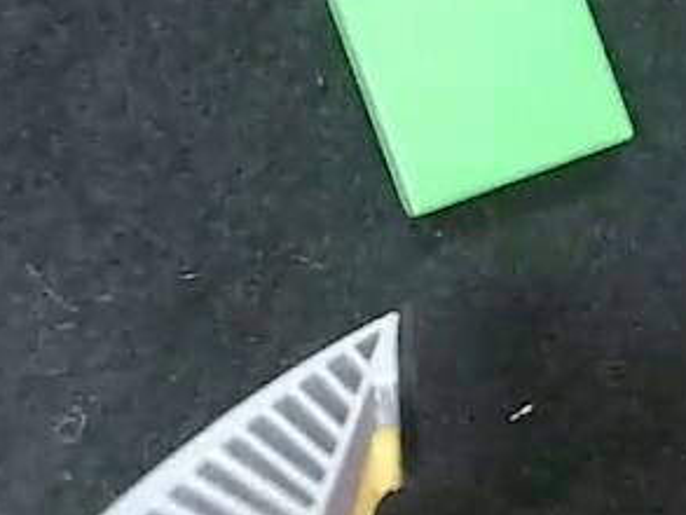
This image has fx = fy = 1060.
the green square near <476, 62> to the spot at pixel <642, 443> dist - 6.3 cm
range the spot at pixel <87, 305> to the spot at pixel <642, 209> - 8.3 cm
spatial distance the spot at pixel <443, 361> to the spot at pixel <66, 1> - 7.5 cm
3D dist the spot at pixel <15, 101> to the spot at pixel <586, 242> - 8.6 cm
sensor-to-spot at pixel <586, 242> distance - 16.0 cm
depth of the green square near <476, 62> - 14.9 cm
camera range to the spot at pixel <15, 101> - 15.6 cm
